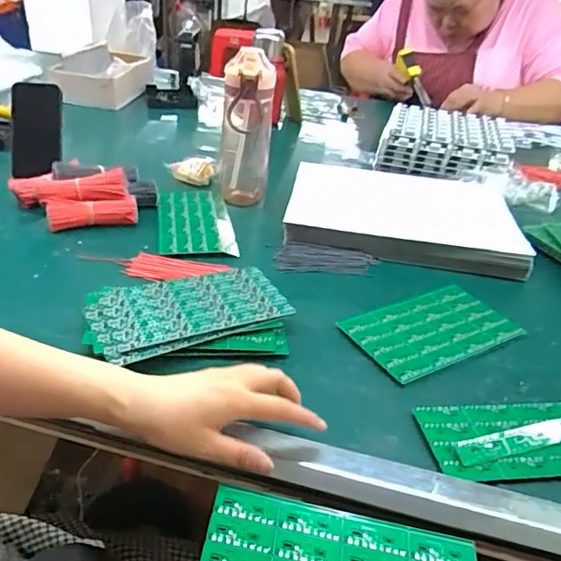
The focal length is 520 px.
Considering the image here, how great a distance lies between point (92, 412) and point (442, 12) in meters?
1.272

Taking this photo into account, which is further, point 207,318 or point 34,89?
point 34,89

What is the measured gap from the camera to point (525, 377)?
0.547 m

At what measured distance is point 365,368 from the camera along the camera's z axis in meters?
0.531

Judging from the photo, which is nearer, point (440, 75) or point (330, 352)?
point (330, 352)

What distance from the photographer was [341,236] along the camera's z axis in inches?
28.35

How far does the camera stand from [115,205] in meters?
0.718

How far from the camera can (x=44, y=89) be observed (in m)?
0.801

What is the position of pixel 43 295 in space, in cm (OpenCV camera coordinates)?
(-26.6, 1.7, 57.0)

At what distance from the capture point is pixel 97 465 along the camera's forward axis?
1.071m

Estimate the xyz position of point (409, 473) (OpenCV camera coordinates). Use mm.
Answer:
(101, 153, 414)

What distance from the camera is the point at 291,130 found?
1216mm

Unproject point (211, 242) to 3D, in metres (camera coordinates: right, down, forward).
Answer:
(-0.094, -0.051, 0.708)

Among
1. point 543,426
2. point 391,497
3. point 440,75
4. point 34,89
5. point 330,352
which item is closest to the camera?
point 391,497

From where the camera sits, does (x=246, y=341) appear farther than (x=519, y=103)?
No

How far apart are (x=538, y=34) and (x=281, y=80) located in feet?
2.219

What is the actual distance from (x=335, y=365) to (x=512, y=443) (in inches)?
6.70

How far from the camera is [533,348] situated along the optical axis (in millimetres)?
590

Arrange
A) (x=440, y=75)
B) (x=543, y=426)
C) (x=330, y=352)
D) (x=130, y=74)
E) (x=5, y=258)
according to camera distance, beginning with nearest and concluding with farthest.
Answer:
(x=543, y=426) < (x=330, y=352) < (x=5, y=258) < (x=130, y=74) < (x=440, y=75)

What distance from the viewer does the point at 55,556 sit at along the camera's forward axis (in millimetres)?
369

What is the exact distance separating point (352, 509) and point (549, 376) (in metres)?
0.281

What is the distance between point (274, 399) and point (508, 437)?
0.694 feet

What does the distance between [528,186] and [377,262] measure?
363 mm
